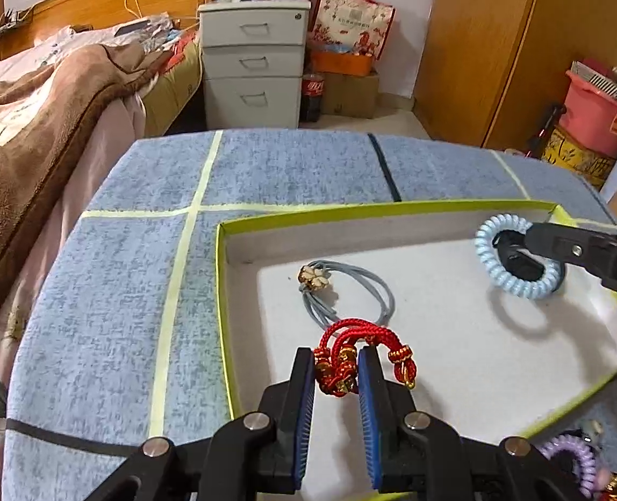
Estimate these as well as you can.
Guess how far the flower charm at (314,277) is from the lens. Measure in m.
0.180m

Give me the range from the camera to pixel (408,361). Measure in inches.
4.7in

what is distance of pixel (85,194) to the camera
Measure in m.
0.460m

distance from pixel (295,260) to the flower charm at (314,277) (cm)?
3.0cm

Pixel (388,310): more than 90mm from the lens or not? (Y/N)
Y

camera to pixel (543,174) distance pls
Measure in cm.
32.7cm

